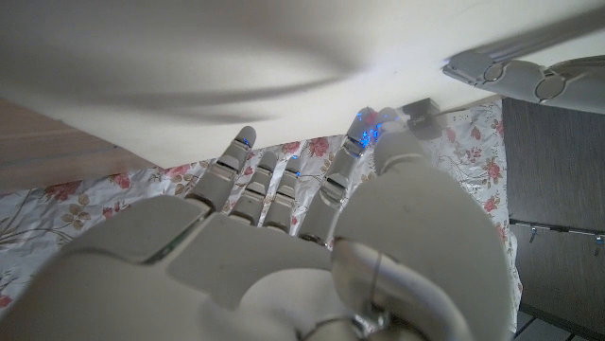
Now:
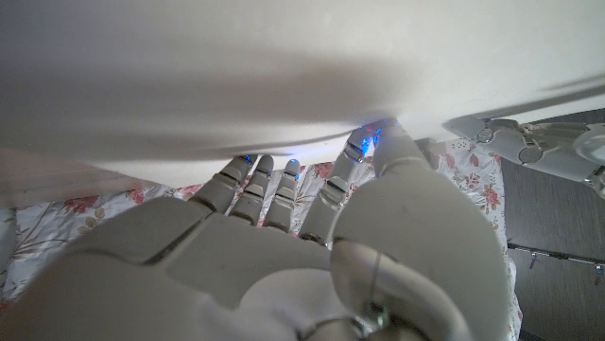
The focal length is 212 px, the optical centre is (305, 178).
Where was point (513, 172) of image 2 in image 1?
[515, 147]
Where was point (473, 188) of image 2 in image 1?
[474, 162]
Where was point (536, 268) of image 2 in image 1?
[536, 242]
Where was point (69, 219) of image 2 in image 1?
[51, 207]
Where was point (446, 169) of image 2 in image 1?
[447, 143]
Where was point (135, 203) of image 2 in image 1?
[121, 188]
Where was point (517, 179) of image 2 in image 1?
[519, 153]
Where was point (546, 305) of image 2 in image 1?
[545, 277]
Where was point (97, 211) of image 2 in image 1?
[81, 198]
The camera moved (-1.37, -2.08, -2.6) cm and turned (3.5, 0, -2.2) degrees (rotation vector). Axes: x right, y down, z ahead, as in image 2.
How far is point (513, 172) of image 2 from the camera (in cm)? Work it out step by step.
In image 1: (515, 147)
Lens distortion: small
Without the rotation = (515, 147) rotated by (-3.5, 0, 2.2) degrees = (515, 168)
Parallax in y = 168 - 172 = -4 px, too small to triangulate
Depth by eye ≈ 183.3 cm
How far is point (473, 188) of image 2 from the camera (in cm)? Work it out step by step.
In image 1: (474, 162)
Lens distortion: small
Without the rotation = (474, 162) rotated by (-3.5, 0, 2.2) degrees = (474, 181)
Parallax in y = 181 - 188 = -7 px, too small to triangulate
Depth by eye ≈ 89.0 cm
